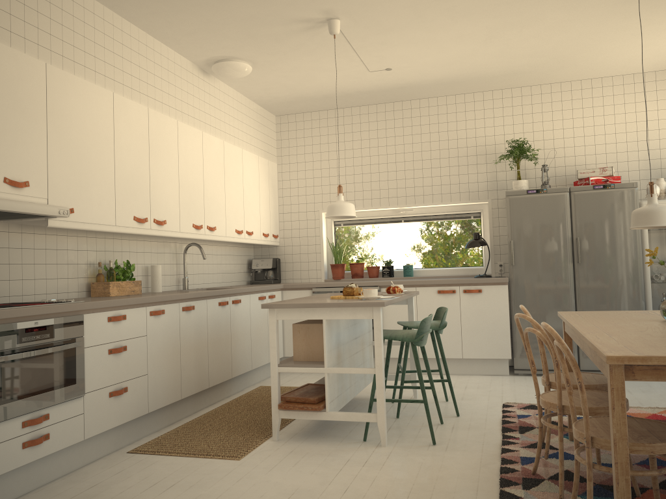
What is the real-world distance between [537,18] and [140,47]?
297 cm

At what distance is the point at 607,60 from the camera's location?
5291 mm

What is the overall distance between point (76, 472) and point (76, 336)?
749 millimetres

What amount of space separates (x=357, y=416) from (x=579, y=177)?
338 centimetres

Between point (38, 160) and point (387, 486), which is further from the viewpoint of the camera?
point (38, 160)

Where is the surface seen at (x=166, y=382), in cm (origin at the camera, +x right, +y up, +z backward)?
(-115, -95, -398)

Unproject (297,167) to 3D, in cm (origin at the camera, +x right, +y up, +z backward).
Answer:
(-41, 90, -669)

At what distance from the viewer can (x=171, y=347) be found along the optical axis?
4.06 m

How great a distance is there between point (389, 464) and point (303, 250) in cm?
374

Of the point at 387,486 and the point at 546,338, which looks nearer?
the point at 546,338

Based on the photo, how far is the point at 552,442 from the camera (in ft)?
11.0

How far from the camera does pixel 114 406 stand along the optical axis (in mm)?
3453

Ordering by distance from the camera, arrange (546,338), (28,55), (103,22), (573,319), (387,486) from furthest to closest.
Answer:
(103,22) > (28,55) > (573,319) > (387,486) > (546,338)

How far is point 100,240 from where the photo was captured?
13.9 feet

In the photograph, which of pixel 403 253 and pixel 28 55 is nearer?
pixel 28 55

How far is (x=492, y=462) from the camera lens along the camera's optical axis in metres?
3.09

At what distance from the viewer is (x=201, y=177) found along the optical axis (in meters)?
5.04

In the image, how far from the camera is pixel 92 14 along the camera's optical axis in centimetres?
377

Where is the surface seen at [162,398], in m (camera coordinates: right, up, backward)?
(-1.16, -1.05, -3.93)

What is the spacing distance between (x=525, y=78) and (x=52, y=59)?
14.1ft

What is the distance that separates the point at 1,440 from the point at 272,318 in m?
1.57

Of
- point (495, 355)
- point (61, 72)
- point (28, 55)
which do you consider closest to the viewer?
point (28, 55)

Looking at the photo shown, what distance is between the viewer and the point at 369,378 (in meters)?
4.60
